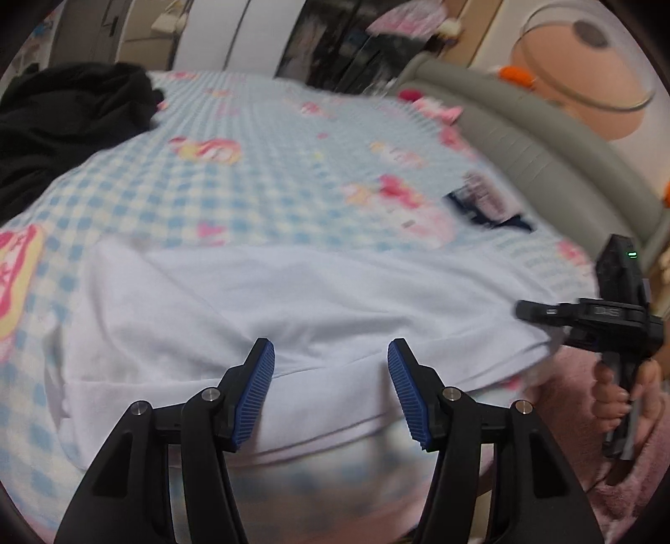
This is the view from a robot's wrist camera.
[request] Determine the additional camera distance of point (376, 196) over point (323, 346). Tell me briefly.
[reply] By about 8.6 inches.
[request] What depth would a depth sensor at the camera report for point (402, 210)? Tell me briefly.
[reply] 14.7 inches from the camera.
[request] In this picture, how far from the camera is point (508, 91)? Tell me briefly.
[reply] Depth: 26.4 inches.
[request] need distance point (342, 83) to point (323, 346)
Tell me briefly.
[reply] About 88.0 inches apart.
[request] Give the depth of point (342, 83) relative to the camera. Answer in a sentence.
[reply] It's 65.8 inches away.
[request] Does point (376, 127) fall at a range of less than 15 inches from the camera?
[reply] nope
[request] Distance between point (337, 399) and point (376, 127) please
Tell me briefly.
[reply] Estimated: 33.1 inches.
